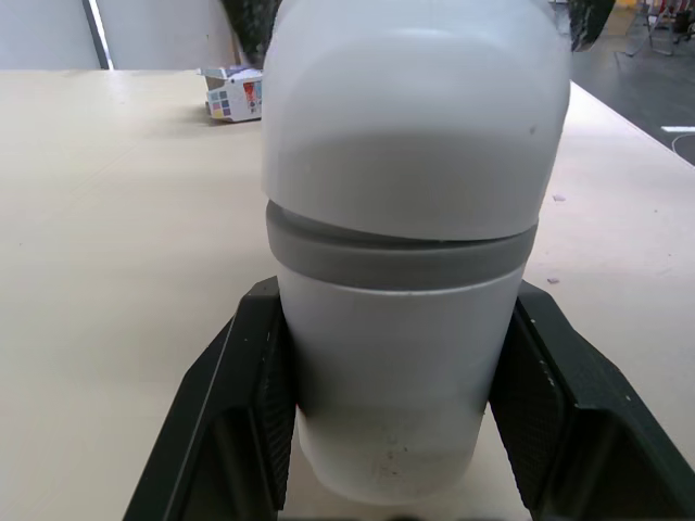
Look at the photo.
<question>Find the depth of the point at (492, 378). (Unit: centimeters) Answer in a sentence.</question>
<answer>Measured from the camera, the point at (492, 378) is 7.7 cm away.</answer>
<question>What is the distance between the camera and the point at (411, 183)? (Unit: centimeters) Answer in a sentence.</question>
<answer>From where the picture was taken, the point at (411, 183) is about 5.5 cm away.</answer>
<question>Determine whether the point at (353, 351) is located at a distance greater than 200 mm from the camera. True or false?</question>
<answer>false</answer>
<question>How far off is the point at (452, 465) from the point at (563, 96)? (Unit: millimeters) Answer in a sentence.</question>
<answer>Measured point to point, the point at (563, 96) and the point at (452, 465) are 68 mm apart.</answer>
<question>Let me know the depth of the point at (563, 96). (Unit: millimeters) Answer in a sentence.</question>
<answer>From the viewpoint of this photo, the point at (563, 96) is 59 mm away.</answer>
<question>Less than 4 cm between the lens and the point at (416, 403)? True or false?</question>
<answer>false</answer>
